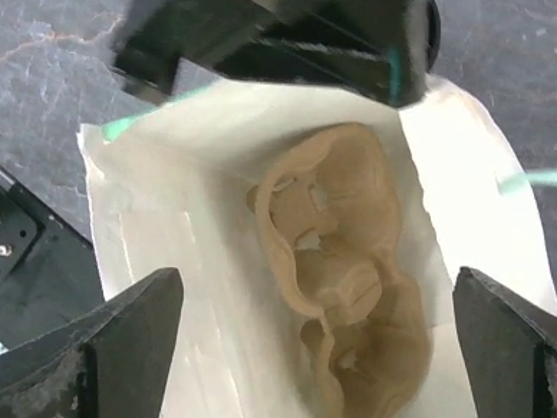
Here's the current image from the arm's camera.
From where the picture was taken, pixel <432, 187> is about 21.5cm away.
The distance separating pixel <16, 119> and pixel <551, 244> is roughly 46.8cm.
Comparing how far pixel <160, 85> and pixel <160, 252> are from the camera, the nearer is pixel <160, 85>.
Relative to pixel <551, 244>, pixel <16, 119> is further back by 11.8cm.
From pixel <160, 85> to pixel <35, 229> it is 41.1cm.
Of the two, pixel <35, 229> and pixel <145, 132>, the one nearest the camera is pixel <145, 132>.
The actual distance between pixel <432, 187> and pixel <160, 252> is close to 11.0cm.
